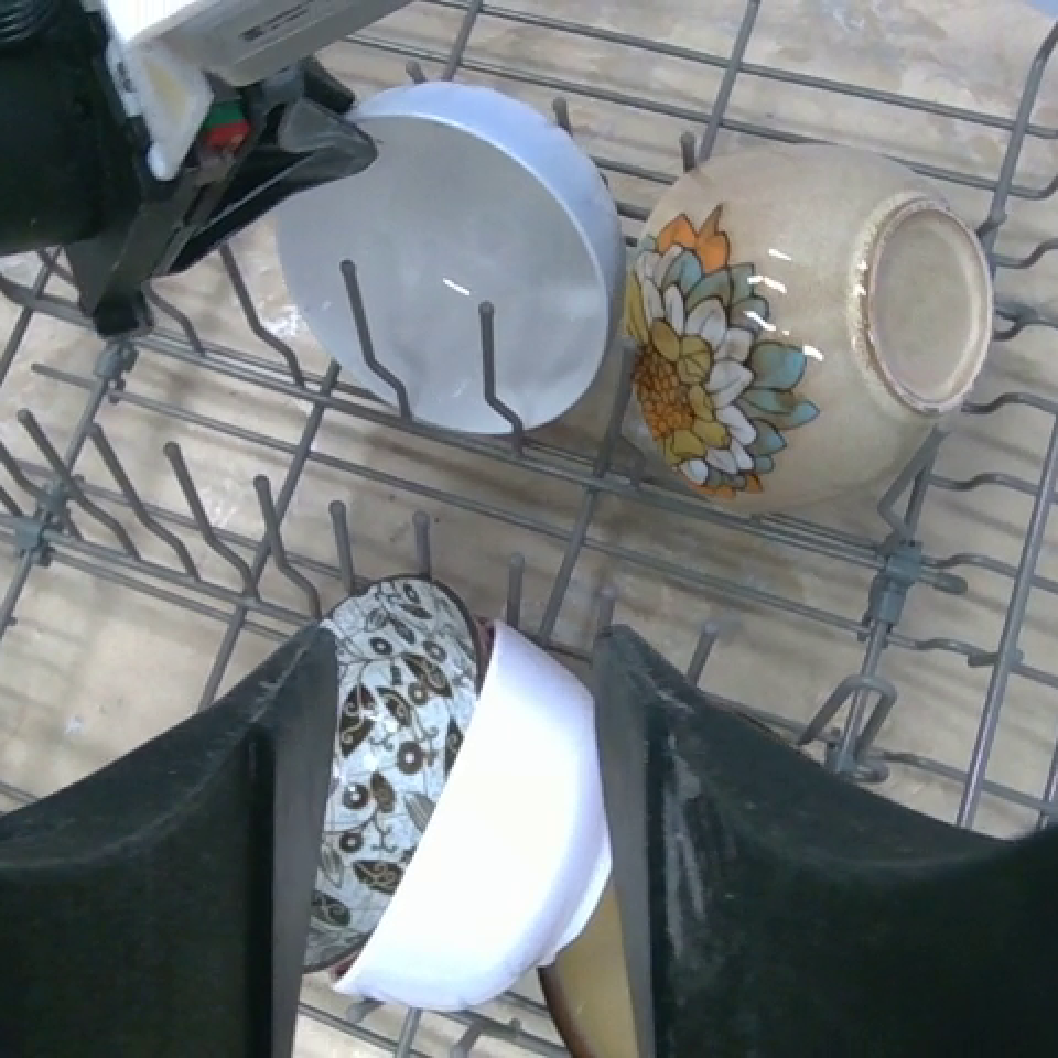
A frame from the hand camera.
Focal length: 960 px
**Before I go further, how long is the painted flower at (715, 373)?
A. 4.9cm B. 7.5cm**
B. 7.5cm

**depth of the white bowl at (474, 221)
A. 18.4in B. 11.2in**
B. 11.2in

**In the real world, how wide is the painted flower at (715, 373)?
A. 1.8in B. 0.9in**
A. 1.8in

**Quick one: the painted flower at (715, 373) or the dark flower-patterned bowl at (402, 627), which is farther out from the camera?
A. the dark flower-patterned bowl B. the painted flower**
A. the dark flower-patterned bowl

